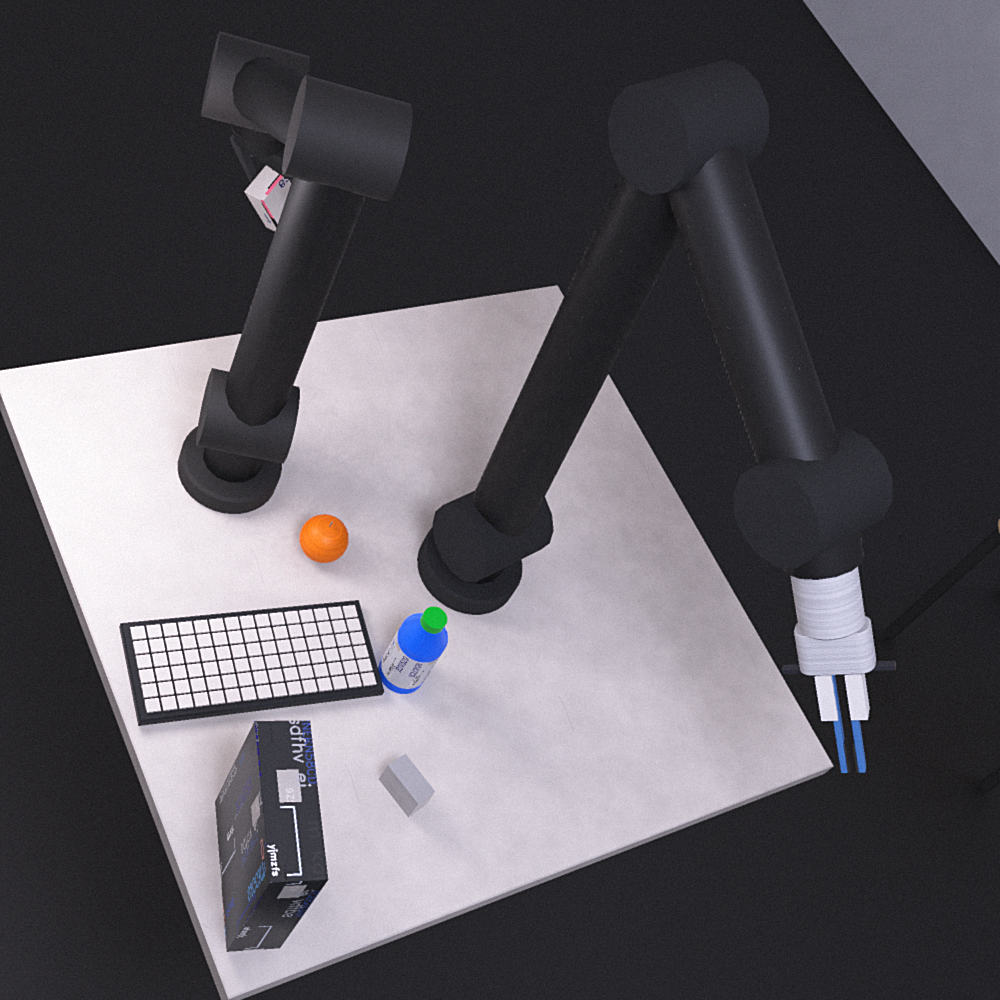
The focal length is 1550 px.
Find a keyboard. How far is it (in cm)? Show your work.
Pixel: (248, 661)
Edge pixels: (128, 674), (370, 644)
Size in the image = sqrt((370 - 128)^2 + (674 - 644)^2) = 244 px
Actual size ≈ 29.9 cm
Depth = focal length * actual size / size in the image = 1550 * 29.9 / 244 = 189.9 cm
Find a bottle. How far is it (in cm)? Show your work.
Pixel: (414, 651)
Edge pixels: (395, 636), (435, 661)
Size in the image = sqrt((435 - 395)^2 + (661 - 636)^2) = 47 px
Actual size ≈ 5.6 cm
Depth = focal length * actual size / size in the image = 1550 * 5.6 / 47 = 184.7 cm
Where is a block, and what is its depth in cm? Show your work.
Pixel: (406, 785)
Edge pixels: (390, 764), (423, 806)
Size in the image = sqrt((423 - 390)^2 + (806 - 764)^2) = 53 px
Actual size ≈ 6.2 cm
Depth = focal length * actual size / size in the image = 1550 * 6.2 / 53 = 181.3 cm
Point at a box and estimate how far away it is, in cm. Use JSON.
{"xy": [270, 836], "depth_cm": 153.1}
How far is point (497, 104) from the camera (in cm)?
396.5
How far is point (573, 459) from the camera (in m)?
2.229
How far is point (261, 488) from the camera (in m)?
1.975
